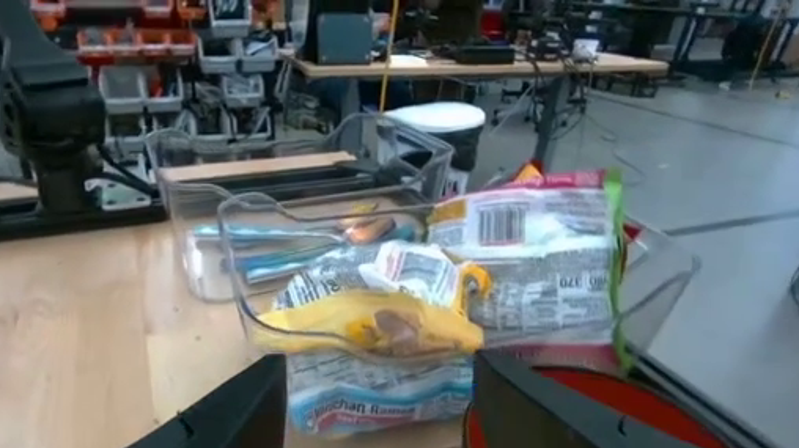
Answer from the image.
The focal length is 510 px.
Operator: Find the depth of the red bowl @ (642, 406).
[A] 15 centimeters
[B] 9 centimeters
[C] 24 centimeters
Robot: [C] 24 centimeters
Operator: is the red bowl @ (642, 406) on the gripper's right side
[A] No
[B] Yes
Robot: [B] Yes
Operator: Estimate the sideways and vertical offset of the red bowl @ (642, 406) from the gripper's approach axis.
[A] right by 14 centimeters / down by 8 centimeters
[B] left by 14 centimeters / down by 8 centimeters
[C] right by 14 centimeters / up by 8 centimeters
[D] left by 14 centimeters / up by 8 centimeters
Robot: [A] right by 14 centimeters / down by 8 centimeters
